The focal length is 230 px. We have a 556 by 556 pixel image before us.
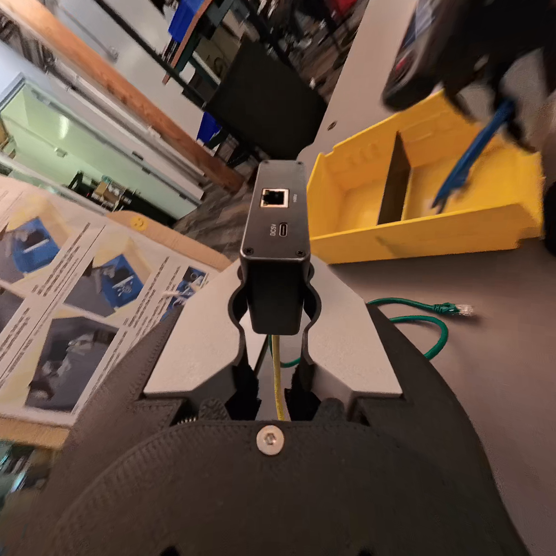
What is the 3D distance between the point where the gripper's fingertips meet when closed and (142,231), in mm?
327

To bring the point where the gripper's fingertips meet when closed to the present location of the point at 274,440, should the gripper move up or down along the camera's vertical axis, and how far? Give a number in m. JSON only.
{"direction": "down", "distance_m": 0.051}

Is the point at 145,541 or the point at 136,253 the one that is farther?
the point at 136,253

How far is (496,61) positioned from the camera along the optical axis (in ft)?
0.654

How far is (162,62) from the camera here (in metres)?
1.435

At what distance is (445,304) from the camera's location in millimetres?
287

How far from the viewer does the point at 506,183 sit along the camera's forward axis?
30.6 cm

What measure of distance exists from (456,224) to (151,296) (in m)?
0.423

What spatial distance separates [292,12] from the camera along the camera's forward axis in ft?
10.982

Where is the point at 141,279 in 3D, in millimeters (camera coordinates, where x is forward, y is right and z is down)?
(373, -218, 3)

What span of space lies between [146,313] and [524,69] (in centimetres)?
50.5

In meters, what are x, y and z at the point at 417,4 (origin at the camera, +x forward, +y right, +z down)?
(0.185, 0.111, -0.218)

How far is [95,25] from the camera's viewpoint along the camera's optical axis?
3557 millimetres

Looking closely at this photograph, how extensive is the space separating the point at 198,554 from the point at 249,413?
1.379ft

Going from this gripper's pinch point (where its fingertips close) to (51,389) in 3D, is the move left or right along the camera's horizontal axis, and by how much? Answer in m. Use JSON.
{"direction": "left", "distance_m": 0.304}

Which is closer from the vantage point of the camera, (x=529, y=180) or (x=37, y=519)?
(x=37, y=519)

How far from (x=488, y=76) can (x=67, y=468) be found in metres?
0.372

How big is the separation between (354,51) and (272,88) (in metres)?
0.337

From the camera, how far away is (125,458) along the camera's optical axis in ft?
0.156

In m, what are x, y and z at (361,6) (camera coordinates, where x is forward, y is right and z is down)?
(2.920, 1.049, -3.395)

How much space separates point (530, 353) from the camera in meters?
0.228

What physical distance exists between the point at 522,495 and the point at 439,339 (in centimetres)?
13.9

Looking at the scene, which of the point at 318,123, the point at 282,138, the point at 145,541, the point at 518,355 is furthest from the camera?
the point at 318,123

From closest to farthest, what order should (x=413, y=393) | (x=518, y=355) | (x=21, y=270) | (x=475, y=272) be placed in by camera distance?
(x=413, y=393)
(x=518, y=355)
(x=475, y=272)
(x=21, y=270)

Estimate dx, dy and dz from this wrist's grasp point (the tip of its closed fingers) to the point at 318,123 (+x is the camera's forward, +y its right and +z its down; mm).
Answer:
(843, 172, -646)

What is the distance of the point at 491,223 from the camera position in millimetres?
238

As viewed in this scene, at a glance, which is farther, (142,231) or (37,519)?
(142,231)
